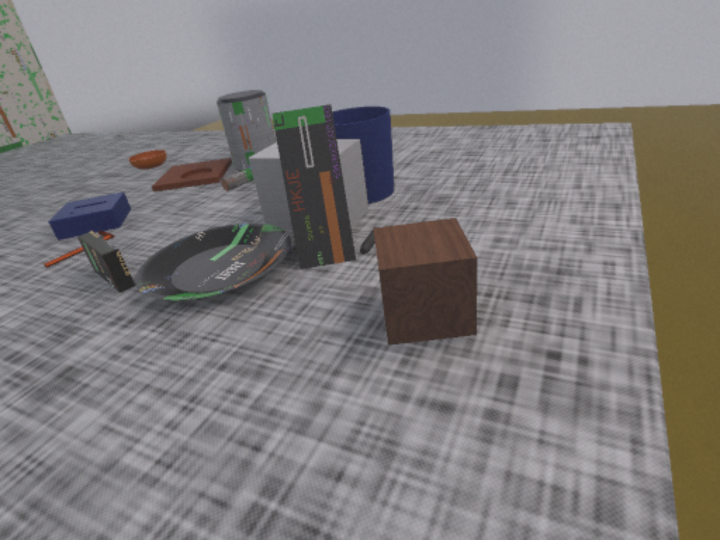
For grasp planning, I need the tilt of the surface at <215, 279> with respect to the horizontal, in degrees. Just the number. 0
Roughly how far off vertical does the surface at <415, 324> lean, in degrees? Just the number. 0
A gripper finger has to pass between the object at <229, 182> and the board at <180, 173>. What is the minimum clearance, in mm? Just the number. 37
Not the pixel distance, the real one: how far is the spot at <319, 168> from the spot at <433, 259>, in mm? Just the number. 169
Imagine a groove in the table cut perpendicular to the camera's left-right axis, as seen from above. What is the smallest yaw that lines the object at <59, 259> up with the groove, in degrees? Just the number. 39
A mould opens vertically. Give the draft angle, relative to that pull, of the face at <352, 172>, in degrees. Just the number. 0
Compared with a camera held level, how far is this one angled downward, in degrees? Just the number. 30
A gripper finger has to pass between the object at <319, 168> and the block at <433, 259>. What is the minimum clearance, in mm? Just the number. 66
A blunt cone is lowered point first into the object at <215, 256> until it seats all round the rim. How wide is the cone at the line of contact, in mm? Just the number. 136
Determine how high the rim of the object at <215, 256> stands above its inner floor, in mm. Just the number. 11
